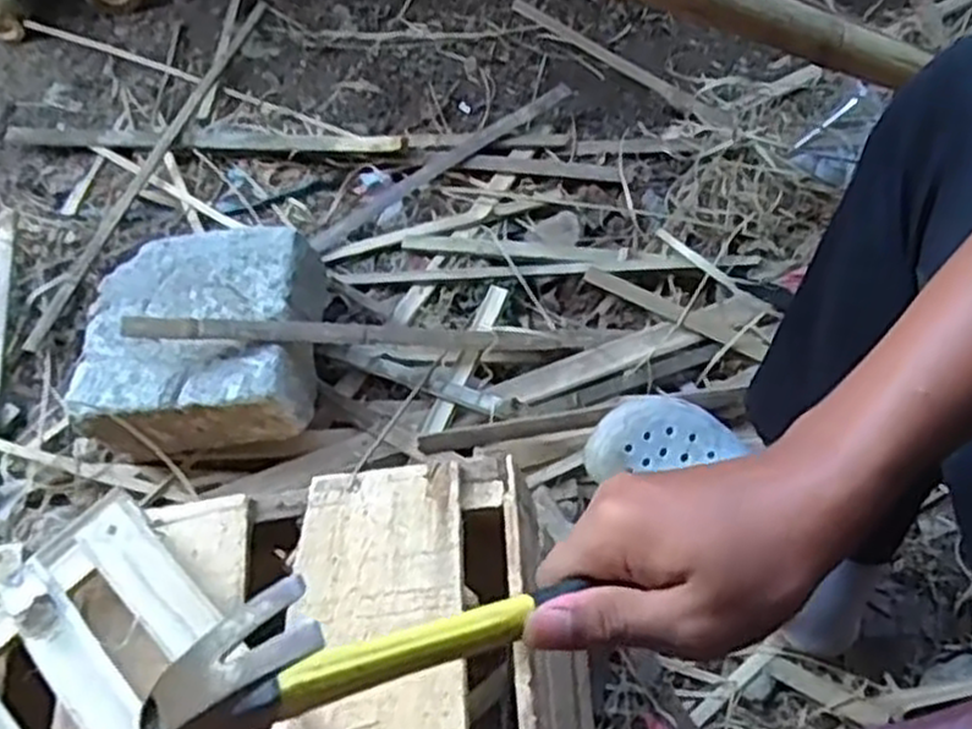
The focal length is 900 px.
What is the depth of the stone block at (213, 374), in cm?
87.4
